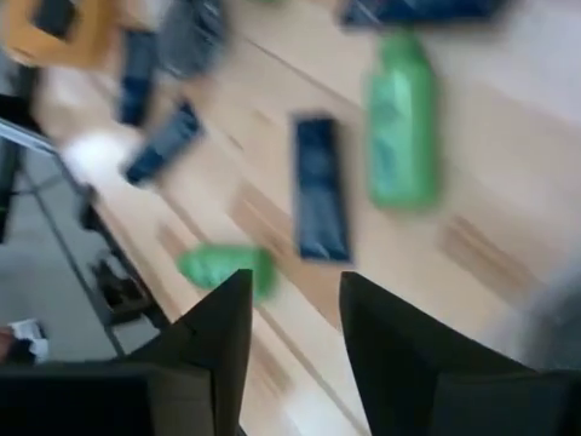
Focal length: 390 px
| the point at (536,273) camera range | 208 millimetres |
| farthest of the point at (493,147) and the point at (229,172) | the point at (229,172) |
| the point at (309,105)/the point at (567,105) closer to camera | the point at (567,105) |
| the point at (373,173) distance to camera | 234 millimetres |
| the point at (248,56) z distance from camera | 326 millimetres |
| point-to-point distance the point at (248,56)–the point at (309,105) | 79 millimetres |
